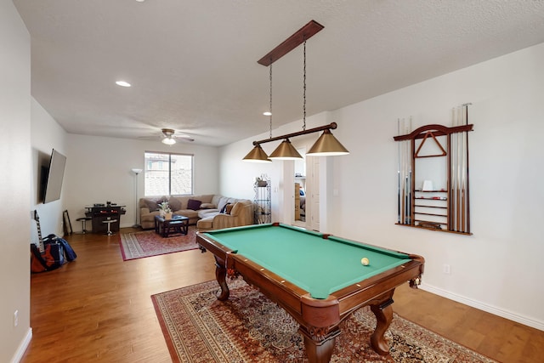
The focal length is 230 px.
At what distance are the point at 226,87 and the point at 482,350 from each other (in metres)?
3.85

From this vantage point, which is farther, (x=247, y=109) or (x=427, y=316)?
(x=247, y=109)

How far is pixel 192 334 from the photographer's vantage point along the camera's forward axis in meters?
2.16

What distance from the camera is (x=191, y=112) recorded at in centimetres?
444

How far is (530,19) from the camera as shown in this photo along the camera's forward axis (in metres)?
1.88

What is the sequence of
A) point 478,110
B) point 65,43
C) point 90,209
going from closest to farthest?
point 65,43
point 478,110
point 90,209

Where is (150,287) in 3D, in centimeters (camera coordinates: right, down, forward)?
(-160, 141, 309)

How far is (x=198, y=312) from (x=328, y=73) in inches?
122

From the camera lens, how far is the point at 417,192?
3.12 metres

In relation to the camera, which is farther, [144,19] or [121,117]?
[121,117]

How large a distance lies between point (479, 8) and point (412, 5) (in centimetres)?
52

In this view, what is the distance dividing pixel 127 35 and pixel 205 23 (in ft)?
2.47

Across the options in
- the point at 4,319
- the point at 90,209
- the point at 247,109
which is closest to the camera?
the point at 4,319

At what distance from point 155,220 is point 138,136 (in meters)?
2.43

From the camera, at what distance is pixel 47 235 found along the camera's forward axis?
438cm

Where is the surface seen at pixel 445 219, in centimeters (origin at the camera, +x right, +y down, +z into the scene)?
(214, 47, 288)

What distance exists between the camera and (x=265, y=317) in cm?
242

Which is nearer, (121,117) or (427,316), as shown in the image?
(427,316)

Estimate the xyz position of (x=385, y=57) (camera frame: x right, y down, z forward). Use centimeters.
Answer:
(119, -131, 246)

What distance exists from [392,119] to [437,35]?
55.3 inches

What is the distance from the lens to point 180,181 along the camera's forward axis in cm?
813

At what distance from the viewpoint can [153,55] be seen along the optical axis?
7.96 ft

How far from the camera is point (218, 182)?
29.0 feet
